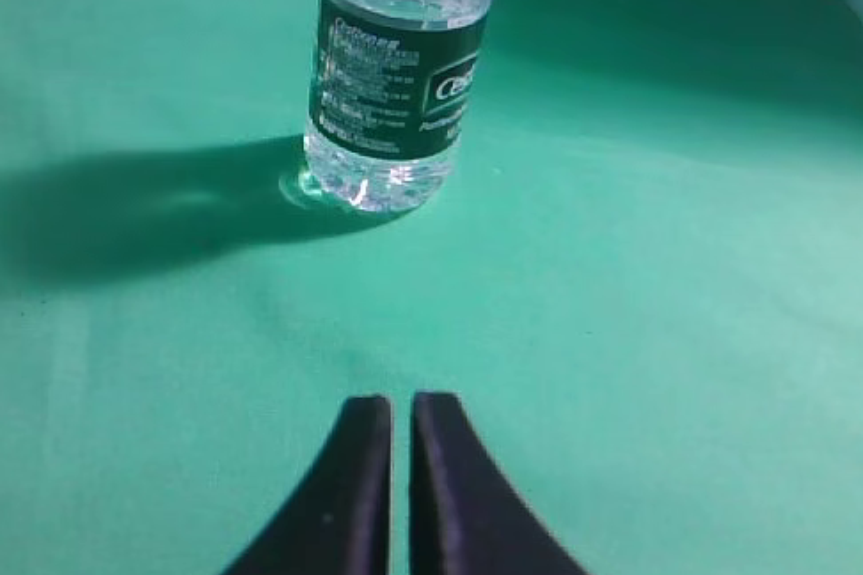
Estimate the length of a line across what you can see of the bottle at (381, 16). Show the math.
Real size ≈ 5.5 cm
Edges: (319, 9), (481, 29)
Size in the image = √((481 − 319)² + (29 − 9)²) = 163 px
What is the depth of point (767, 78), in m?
0.464
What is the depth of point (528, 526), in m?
0.084
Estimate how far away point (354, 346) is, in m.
0.288
